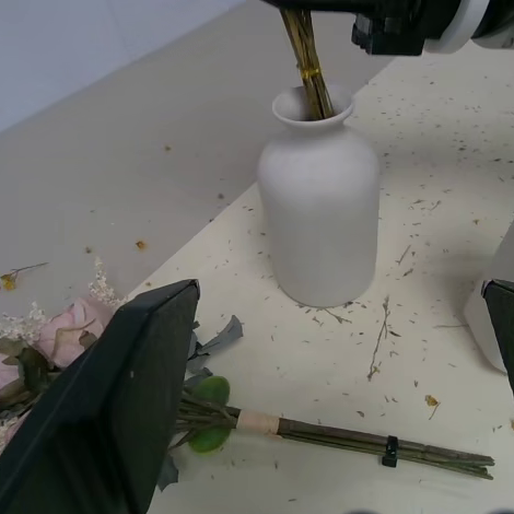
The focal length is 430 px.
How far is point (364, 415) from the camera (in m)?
0.251
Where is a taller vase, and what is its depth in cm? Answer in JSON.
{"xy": [318, 168], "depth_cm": 22.9}
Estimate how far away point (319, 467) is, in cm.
23.5
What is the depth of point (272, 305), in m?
0.313
